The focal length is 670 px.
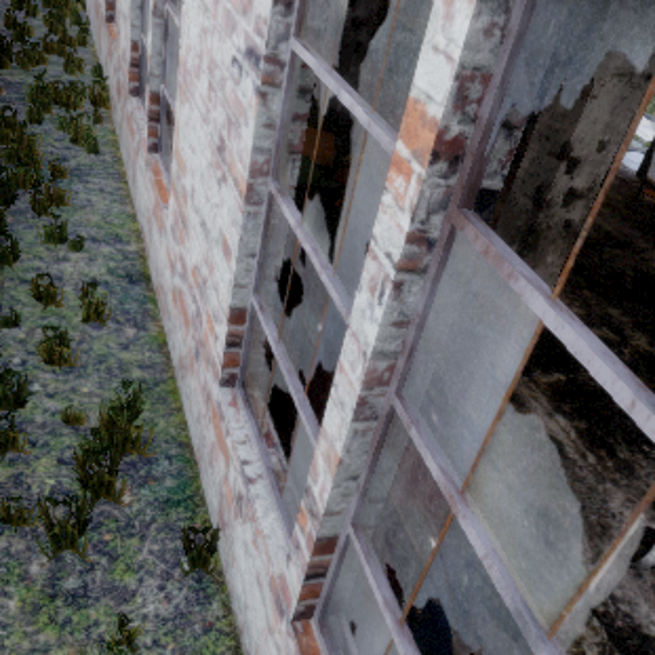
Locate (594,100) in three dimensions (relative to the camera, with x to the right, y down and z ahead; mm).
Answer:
(2271, -1873, 5751)

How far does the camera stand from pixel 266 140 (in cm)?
405

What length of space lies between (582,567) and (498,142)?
4575 mm

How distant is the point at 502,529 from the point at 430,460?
3802 millimetres

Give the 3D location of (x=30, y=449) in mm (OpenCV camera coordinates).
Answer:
(-2370, 1024, 5596)

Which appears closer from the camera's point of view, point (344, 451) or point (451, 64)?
point (451, 64)

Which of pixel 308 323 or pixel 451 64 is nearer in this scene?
pixel 451 64

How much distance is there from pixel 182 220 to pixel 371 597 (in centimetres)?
361

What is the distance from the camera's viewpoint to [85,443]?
18.3ft

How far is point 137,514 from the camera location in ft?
17.2

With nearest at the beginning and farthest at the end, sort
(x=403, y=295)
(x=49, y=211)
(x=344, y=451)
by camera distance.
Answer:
(x=403, y=295), (x=344, y=451), (x=49, y=211)

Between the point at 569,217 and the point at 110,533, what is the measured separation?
488 cm

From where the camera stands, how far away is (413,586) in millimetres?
4995

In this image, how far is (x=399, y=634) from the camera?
2555 mm

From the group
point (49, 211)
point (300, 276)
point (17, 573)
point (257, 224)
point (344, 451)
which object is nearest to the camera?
point (344, 451)

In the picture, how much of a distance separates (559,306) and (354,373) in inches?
41.4

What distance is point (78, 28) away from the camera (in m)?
16.3

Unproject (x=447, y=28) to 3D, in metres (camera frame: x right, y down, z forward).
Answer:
(0.36, -0.85, 2.05)

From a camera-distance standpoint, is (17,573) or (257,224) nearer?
(257,224)

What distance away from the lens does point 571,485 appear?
6389 millimetres

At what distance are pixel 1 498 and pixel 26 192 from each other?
527cm

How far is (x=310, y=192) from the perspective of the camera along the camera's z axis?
718cm

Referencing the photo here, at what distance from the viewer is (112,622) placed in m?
4.43
